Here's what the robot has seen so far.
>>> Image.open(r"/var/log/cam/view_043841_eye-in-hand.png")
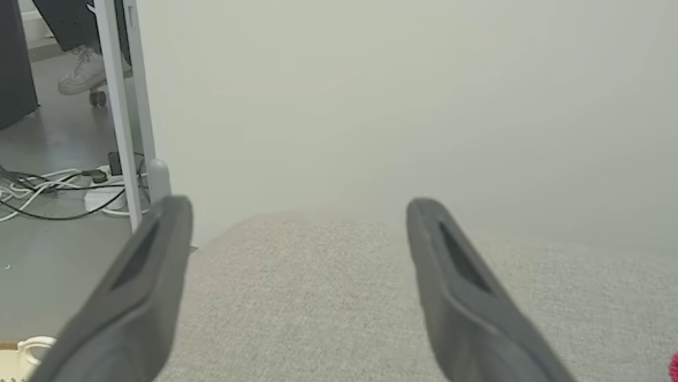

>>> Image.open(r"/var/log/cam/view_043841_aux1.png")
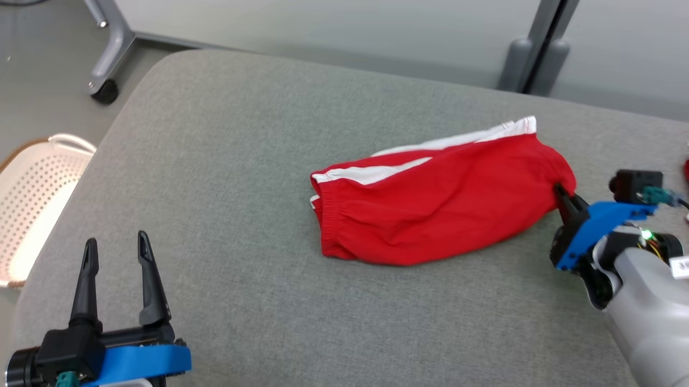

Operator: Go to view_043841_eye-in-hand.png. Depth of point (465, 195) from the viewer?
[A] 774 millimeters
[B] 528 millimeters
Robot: A
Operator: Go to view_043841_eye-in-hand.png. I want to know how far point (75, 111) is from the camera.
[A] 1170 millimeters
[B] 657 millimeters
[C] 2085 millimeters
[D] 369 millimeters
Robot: C
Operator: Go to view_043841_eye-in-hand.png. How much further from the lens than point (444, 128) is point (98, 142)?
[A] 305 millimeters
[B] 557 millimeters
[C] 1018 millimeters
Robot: C
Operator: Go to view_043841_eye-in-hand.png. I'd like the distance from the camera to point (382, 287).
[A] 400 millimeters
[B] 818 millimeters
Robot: A
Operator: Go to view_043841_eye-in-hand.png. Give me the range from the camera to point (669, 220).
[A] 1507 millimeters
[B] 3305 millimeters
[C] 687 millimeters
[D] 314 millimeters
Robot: C
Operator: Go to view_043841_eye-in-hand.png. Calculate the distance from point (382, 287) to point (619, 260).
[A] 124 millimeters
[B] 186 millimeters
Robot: B
